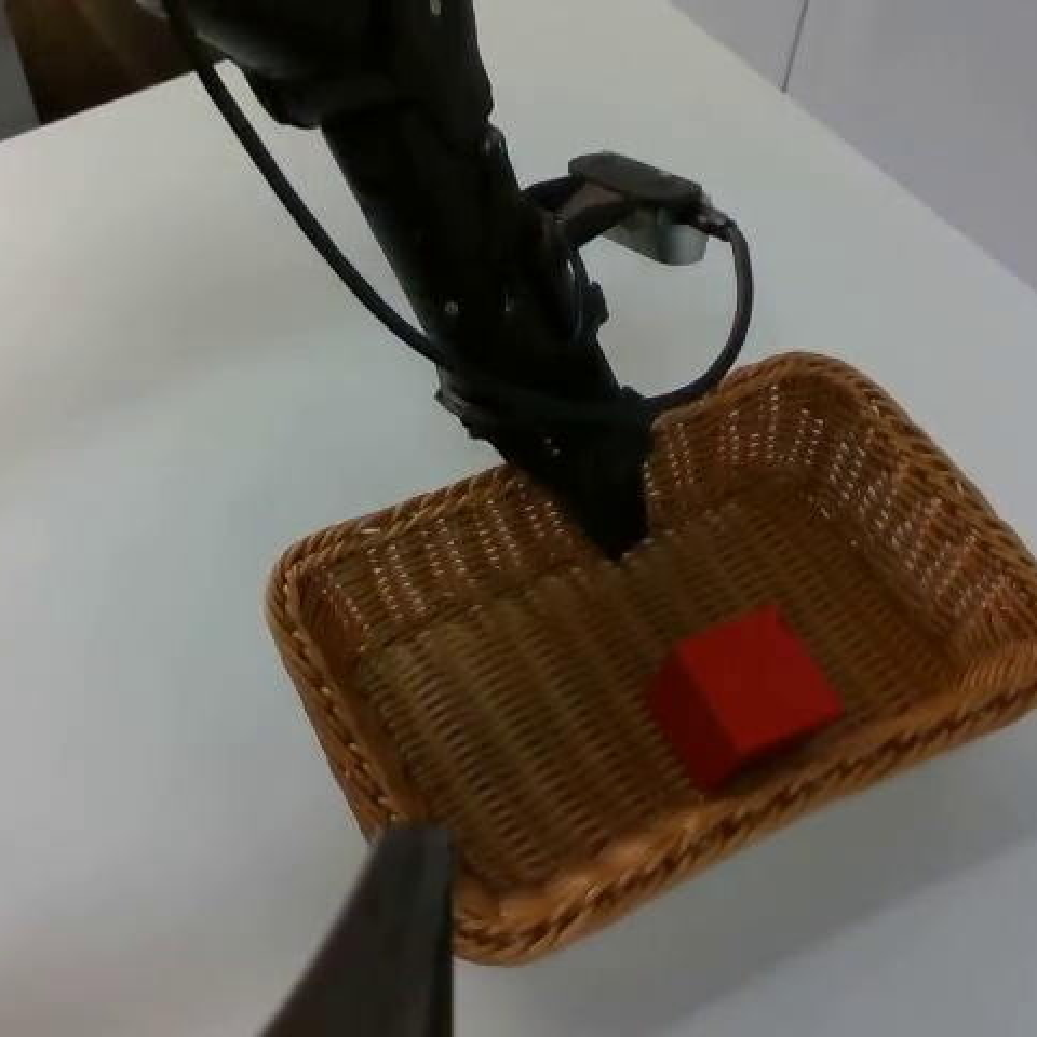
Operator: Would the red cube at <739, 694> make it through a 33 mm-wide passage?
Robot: nope
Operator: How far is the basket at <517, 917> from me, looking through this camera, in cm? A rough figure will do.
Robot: 47 cm
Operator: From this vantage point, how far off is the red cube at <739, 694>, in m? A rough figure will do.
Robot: 0.50 m
